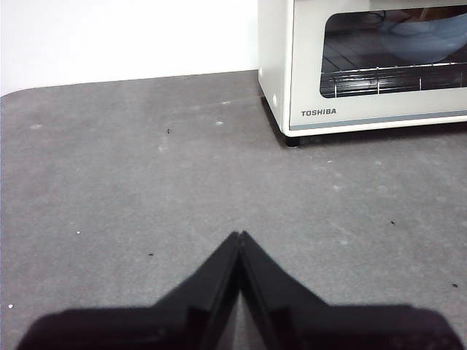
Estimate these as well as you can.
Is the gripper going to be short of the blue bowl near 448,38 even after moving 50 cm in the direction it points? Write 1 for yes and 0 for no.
0
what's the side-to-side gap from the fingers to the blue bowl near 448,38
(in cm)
Right by 22.5 cm
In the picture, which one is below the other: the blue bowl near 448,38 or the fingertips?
The fingertips
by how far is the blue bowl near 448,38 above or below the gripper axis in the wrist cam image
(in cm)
Up by 8.5 cm
